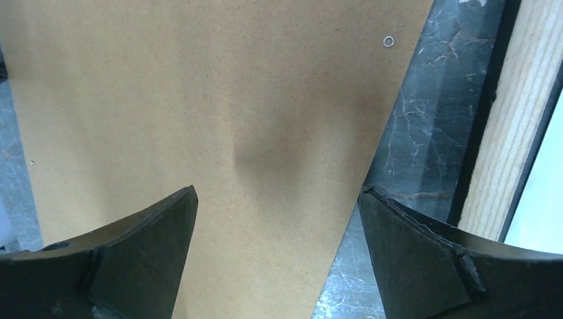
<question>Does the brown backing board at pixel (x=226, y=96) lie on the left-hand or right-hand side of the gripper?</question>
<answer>Left.</answer>
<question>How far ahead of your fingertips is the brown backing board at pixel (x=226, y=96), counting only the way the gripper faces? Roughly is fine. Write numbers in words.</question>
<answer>Five centimetres.</answer>
